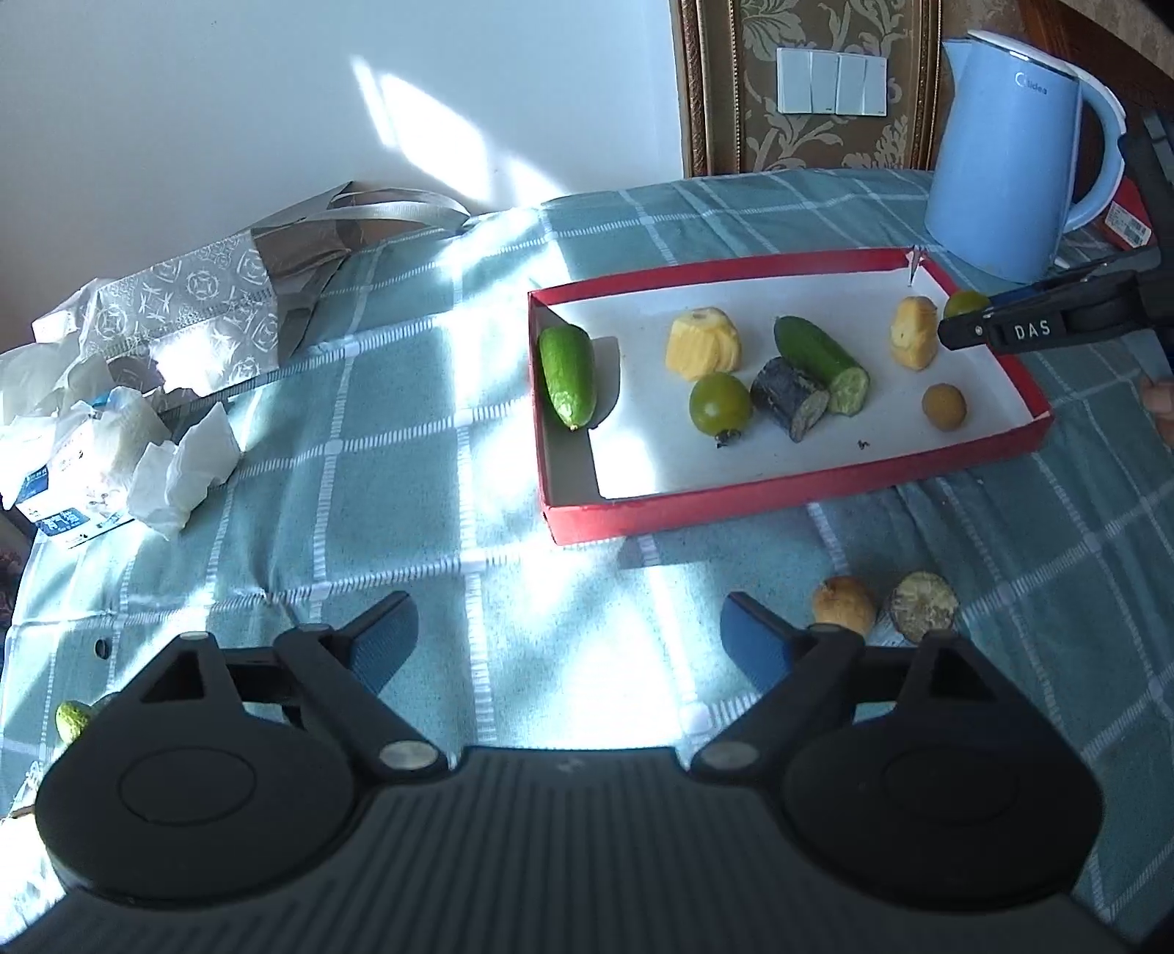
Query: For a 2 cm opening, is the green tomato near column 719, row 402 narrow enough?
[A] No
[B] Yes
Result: [A] No
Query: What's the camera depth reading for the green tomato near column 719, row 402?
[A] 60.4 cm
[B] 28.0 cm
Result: [B] 28.0 cm
